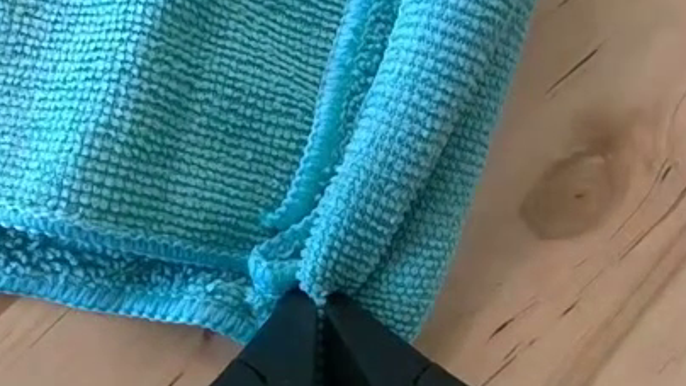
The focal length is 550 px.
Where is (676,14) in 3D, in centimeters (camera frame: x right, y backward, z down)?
(7.4, -13.5, -4.0)

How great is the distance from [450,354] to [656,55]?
0.266 ft

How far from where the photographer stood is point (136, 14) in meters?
0.097

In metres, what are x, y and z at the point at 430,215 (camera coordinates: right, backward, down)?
(0.016, -0.108, 0.004)

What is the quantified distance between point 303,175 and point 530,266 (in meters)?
0.053

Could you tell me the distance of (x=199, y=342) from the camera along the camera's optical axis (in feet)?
0.337

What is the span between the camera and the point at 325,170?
0.350ft

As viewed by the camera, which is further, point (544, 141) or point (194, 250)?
point (544, 141)

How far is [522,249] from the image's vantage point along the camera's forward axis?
4.80 inches

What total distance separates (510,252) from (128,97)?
0.274ft

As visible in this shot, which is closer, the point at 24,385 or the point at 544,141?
the point at 24,385

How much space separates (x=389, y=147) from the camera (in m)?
0.101

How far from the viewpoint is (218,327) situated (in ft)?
0.320

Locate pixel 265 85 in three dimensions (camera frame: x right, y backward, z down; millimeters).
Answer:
(-15, -107, -21)

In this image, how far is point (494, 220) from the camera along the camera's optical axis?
4.80 inches

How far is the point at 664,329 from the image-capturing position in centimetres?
12.9

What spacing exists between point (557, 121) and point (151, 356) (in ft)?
0.324

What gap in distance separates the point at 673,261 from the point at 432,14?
0.079m

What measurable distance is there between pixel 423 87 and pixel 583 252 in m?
0.054

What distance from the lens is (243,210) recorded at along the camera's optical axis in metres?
0.103
